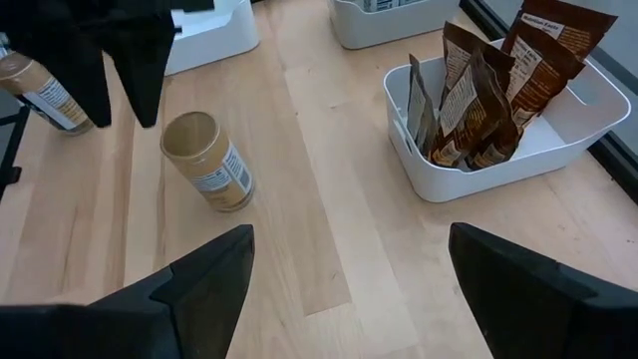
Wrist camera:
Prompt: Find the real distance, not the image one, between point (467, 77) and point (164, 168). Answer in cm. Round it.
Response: approx. 37 cm

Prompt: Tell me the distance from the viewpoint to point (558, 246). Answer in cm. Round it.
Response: approx. 31 cm

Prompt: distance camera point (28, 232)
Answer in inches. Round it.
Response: approx. 16 in

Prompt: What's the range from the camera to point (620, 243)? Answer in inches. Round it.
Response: approx. 12 in

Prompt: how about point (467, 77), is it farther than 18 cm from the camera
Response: yes

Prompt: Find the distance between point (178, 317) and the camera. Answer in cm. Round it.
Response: approx. 6 cm

